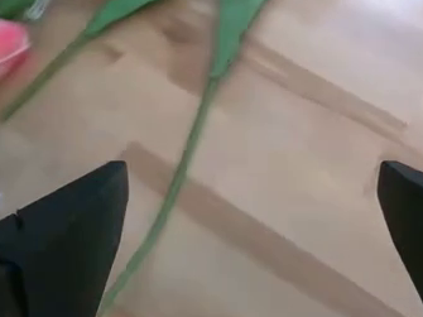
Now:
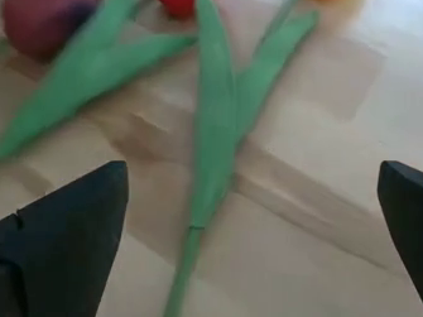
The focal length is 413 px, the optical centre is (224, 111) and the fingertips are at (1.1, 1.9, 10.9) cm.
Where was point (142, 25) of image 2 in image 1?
out of view
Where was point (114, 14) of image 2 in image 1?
out of view
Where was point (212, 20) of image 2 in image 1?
out of view
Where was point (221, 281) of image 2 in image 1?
[229, 110]
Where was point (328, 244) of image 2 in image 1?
[293, 92]
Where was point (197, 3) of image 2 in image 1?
out of view
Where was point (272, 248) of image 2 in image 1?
[259, 92]
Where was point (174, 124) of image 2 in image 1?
[200, 22]
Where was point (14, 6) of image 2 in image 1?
out of view
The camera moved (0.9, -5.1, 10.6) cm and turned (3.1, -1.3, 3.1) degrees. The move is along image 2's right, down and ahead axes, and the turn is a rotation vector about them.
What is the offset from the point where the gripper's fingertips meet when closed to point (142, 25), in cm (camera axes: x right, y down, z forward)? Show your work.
Same point in image 1: out of view, so can't triangulate
Estimated depth: about 20.3 cm
Right of the camera = (x - centre x) * depth / focal length = (142 - 224) * 20.3 / 413 = -4.0 cm
Down from the camera = (y - centre y) * depth / focal length = (25 - 111) * 20.3 / 413 = -4.2 cm
Offset = (right, down, depth) - fingertips = (-4.0, -4.2, 20.3) - (1.1, 1.9, 10.9) = (-5.1, -6.1, 9.4) cm
Between the fingers? no
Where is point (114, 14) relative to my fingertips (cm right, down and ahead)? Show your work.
Same point in image 1: out of view, so can't triangulate
Estimated depth: about 19.0 cm
Right of the camera = (x - centre x) * depth / focal length = (114 - 224) * 19.0 / 413 = -5.1 cm
Down from the camera = (y - centre y) * depth / focal length = (14 - 111) * 19.0 / 413 = -4.5 cm
Offset = (right, down, depth) - fingertips = (-5.1, -4.5, 19.0) - (1.1, 1.9, 10.9) = (-6.2, -6.4, 8.1) cm
Between the fingers? no
